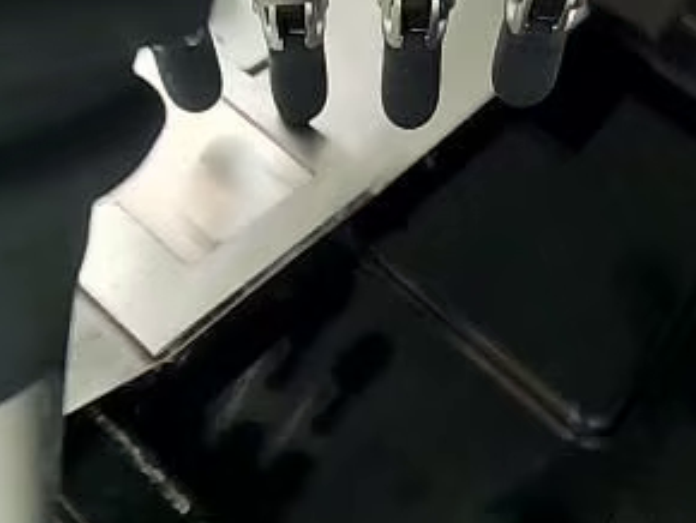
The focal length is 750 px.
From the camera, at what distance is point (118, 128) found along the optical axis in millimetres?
66

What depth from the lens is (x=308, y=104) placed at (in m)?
0.183

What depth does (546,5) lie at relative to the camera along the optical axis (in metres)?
0.138

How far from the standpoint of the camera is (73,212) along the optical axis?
0.066 m

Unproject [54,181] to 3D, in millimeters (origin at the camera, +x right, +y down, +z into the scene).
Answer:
(-24, -7, 62)

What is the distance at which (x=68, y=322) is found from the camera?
8.0cm

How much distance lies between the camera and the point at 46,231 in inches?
2.56

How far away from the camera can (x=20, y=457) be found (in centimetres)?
8.1

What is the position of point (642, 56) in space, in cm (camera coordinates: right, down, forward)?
(11.9, -8.3, 30.4)

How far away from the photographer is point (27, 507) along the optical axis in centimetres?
8.6

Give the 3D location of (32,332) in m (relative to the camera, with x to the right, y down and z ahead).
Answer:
(-0.030, 0.007, 0.073)

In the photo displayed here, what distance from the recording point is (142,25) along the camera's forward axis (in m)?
0.061
